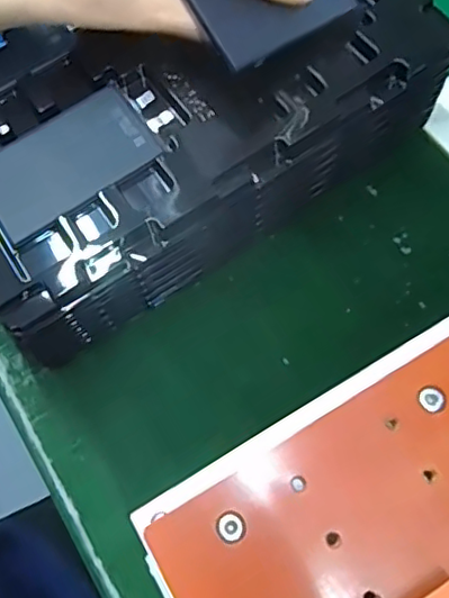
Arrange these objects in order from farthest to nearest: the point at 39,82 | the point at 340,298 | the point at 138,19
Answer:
1. the point at 340,298
2. the point at 39,82
3. the point at 138,19

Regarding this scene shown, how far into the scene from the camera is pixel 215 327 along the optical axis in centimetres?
37.6

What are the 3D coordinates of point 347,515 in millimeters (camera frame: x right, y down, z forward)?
(41, 72, 241)

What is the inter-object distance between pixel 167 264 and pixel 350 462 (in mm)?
159

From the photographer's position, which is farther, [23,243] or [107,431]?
[107,431]

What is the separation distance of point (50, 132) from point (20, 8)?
63mm

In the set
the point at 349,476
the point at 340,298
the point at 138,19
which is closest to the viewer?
the point at 349,476

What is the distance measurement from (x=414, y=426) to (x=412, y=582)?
49 millimetres

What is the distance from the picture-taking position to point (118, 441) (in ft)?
1.165

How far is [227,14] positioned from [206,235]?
118 mm

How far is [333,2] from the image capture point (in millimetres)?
334

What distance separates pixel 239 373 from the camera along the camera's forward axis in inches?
14.52

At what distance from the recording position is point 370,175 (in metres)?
0.404

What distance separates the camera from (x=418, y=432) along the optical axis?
249 millimetres

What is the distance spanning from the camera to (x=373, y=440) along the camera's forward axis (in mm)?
249

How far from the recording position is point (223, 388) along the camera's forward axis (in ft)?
1.198

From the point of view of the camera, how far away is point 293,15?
0.321m

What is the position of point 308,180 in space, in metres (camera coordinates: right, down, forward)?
(0.046, -0.067, 0.365)

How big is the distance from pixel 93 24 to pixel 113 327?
165 mm

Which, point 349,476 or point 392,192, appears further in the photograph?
point 392,192

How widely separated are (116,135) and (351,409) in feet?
0.575

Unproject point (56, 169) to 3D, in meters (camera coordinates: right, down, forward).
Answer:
(-0.084, -0.066, 0.319)

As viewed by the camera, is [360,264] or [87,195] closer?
[87,195]
